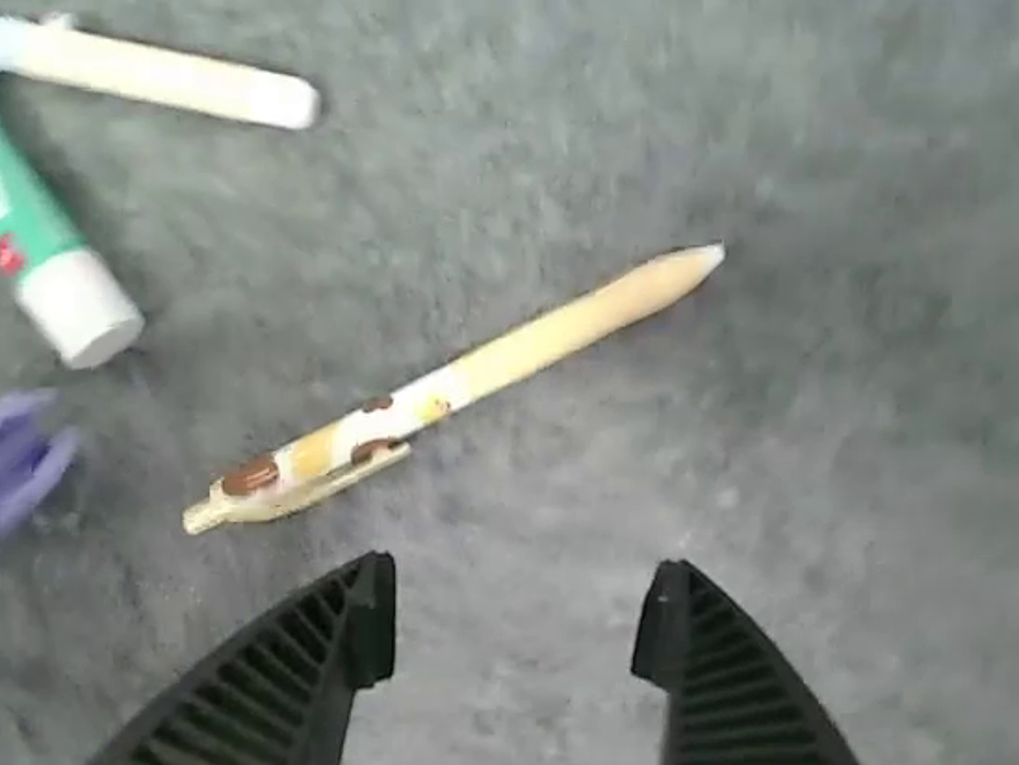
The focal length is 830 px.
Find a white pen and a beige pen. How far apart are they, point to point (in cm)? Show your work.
White pen: pixel (97, 56), depth ≈ 20.6 cm
Beige pen: pixel (448, 383), depth ≈ 20.0 cm
Difference across the image ≈ 11.8 cm
Depth difference = 20.6 - 20.0 = 0.6 cm
Straight-line distance = √(difference across the image² + depth difference²) = √(11.8² + 0.6²) = 11.8 cm
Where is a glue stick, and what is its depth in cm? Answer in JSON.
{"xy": [2, 205], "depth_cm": 20.3}
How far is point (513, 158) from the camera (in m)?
0.20
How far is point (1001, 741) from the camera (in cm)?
19.8
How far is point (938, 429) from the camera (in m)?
0.19
